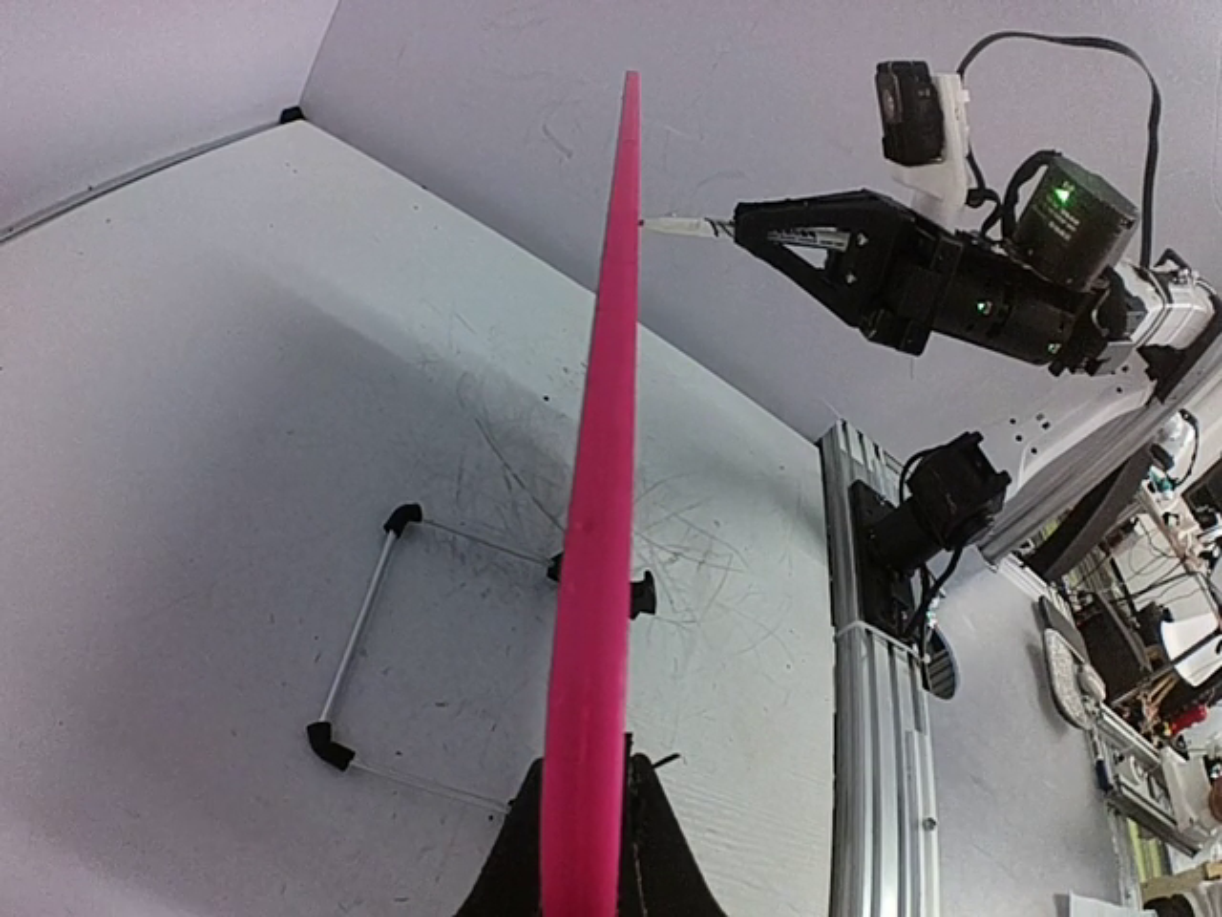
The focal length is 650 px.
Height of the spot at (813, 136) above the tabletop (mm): 263
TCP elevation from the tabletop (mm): 215
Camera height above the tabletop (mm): 303
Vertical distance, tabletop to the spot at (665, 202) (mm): 115
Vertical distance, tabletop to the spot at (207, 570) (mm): 0
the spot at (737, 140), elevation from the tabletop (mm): 212
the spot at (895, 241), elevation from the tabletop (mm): 268
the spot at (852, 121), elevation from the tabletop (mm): 300
